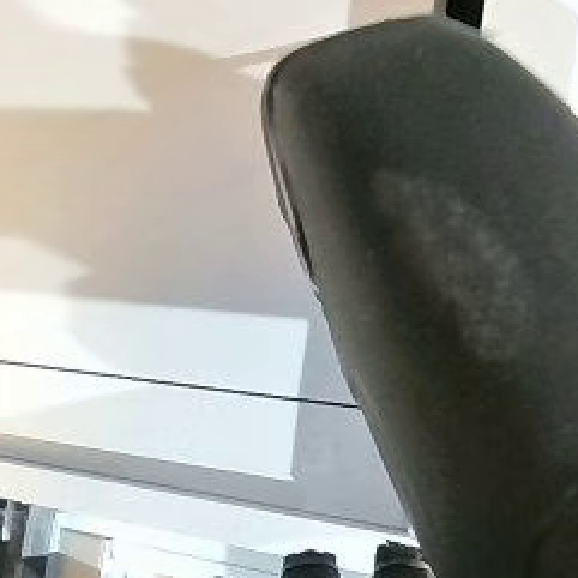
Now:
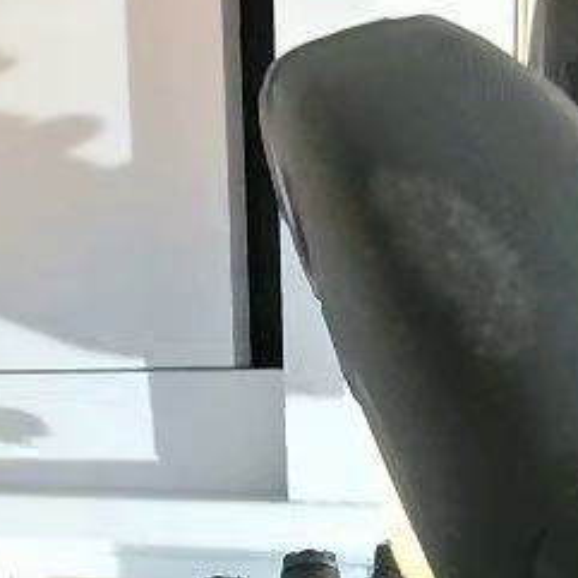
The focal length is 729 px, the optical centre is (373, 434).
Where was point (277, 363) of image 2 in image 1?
hidden
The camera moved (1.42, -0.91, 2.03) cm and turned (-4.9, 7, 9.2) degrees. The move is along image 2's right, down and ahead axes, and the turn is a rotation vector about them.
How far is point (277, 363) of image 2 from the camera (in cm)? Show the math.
In image 1: hidden, so can't triangulate
Estimated depth: about 27.9 cm
